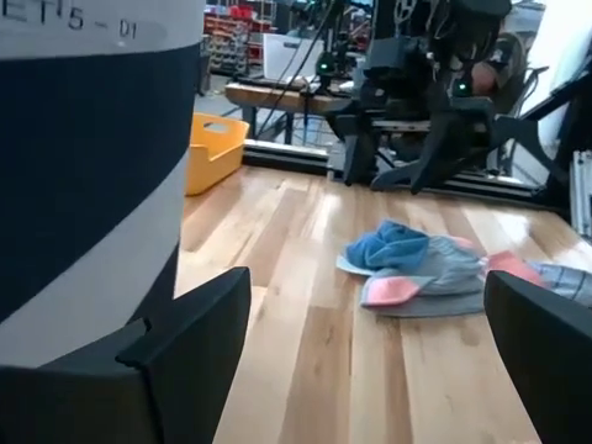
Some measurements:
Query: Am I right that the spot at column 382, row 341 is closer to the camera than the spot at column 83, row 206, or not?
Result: no
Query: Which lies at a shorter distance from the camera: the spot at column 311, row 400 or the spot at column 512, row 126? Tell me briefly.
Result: Should be the spot at column 311, row 400.
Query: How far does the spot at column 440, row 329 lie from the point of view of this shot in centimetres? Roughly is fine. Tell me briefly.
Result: Estimated at 37 cm.
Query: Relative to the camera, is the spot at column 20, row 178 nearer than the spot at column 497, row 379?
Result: yes
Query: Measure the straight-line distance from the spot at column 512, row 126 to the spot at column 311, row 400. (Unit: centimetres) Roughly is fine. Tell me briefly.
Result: It comes to 65 cm.
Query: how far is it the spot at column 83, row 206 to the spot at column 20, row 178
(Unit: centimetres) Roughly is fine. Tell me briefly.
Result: roughly 3 cm
